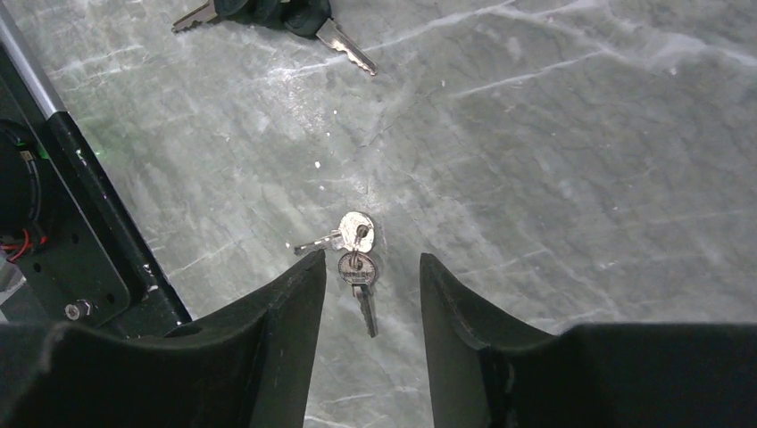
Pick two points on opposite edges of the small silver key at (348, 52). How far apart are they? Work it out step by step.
Real size ≈ 3.1 cm
Edges: (322, 26), (371, 75)
Apparent size = sqrt((371 - 322)^2 + (75 - 26)^2) = 69 px
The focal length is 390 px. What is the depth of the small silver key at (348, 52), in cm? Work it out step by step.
Depth = focal length * real size / apparent size = 390 * 3.1 / 69 = 17.5 cm
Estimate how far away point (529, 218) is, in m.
0.163
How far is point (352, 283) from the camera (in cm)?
19.0
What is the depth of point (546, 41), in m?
0.150
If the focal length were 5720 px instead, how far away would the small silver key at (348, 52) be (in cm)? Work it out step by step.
Depth = focal length * real size / apparent size = 5720 * 3.1 / 69 = 257.0 cm
